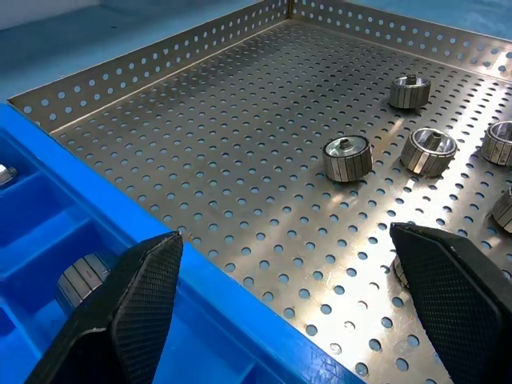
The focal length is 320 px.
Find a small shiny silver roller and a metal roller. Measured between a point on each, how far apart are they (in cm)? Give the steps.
Small shiny silver roller: pixel (347, 154), depth ≈ 24.4 cm
Metal roller: pixel (429, 150), depth ≈ 24.9 cm
Difference in the image plane ≈ 6.7 cm
Depth difference = 24.9 − 24.4 = 0.5 cm
Total distance = √(difference in the image plane² + depth difference²) = √(6.7² + 0.5²) = 6.7 cm
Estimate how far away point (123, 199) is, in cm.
15.0
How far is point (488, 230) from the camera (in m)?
0.224
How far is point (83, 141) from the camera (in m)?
0.279
